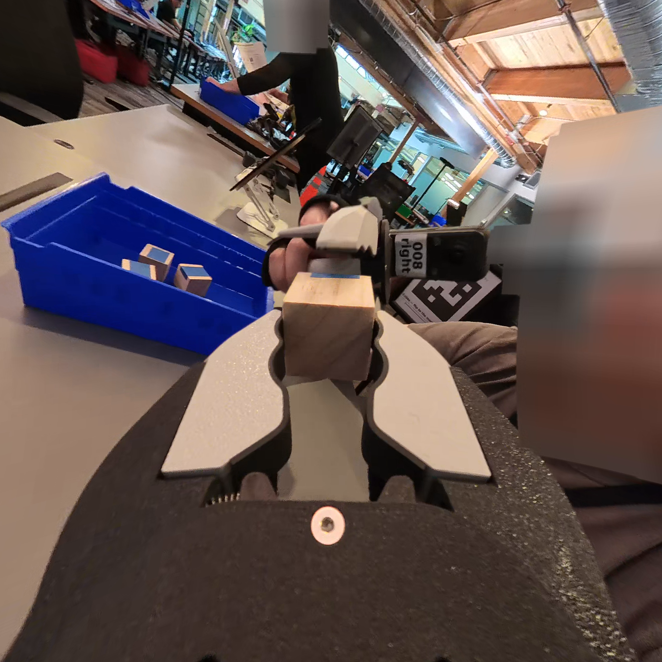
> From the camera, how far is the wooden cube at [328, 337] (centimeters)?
About 11.9 cm
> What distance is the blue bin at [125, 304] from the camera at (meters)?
About 0.322 m
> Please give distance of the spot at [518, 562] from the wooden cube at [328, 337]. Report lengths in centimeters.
About 8.8 cm
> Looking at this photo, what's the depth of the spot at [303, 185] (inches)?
About 84.4 in
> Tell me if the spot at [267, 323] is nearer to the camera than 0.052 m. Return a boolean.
False
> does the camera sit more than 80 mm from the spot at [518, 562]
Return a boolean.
False
